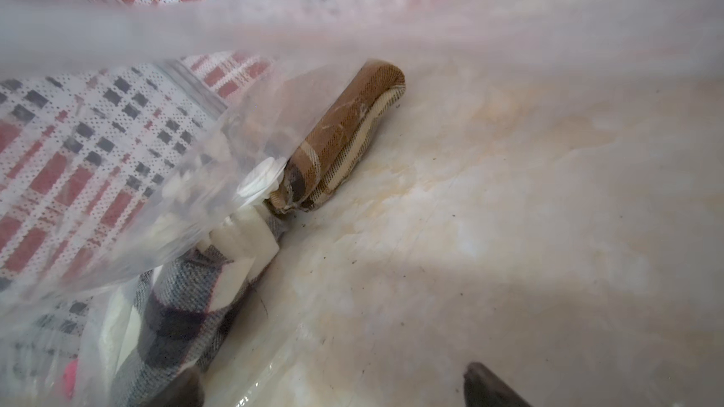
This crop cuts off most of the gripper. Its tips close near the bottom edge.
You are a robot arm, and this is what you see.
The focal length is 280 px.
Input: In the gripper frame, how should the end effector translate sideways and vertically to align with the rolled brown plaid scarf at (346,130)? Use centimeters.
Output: It's 1.4 cm right and 5.1 cm up.
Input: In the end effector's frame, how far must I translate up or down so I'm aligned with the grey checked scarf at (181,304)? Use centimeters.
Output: Move the gripper 4.8 cm down.
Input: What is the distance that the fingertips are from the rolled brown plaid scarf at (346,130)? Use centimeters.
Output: My estimate: 19.9 cm.
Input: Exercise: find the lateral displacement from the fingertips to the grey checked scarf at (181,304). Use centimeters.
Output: I'd say 10.8 cm left.
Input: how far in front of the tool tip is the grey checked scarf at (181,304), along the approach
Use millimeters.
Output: 97 mm in the pointing direction.
